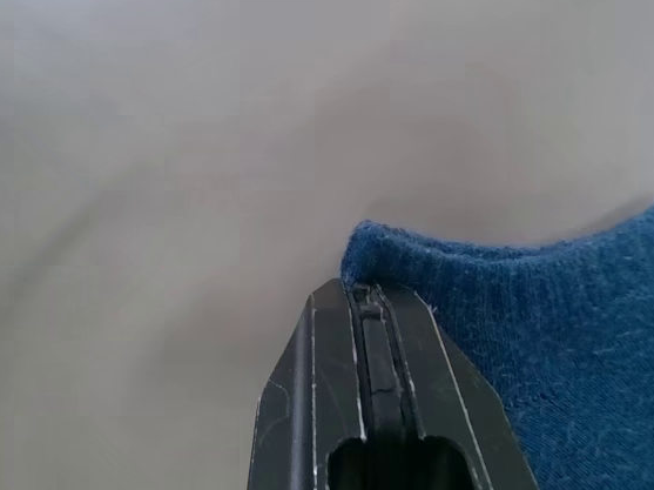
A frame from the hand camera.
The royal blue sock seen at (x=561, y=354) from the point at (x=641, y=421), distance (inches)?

0.7 in

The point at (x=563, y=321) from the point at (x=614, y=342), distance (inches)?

0.4 in

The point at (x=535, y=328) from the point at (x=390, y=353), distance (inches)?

1.7 in

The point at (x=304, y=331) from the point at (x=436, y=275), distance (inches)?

1.3 in

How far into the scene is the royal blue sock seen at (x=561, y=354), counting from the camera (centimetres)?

9.6 cm

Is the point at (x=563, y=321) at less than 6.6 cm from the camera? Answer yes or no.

No

